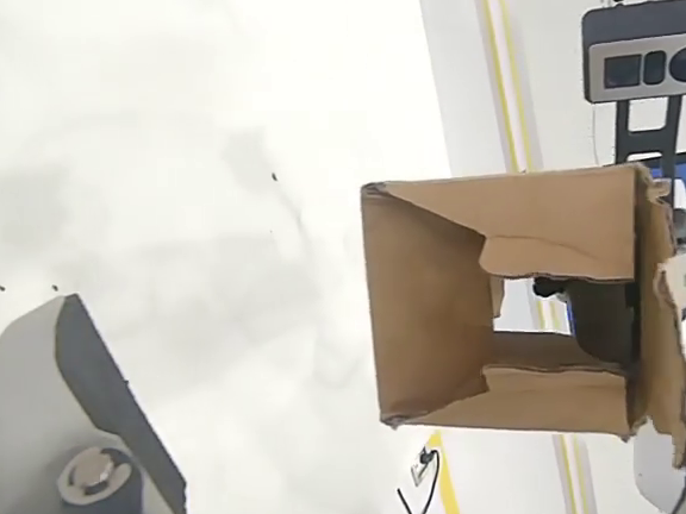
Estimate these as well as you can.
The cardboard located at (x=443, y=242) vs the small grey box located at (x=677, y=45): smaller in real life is the small grey box.
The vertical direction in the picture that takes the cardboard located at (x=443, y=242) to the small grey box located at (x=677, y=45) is up.
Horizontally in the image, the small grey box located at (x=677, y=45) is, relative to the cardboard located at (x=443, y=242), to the right.
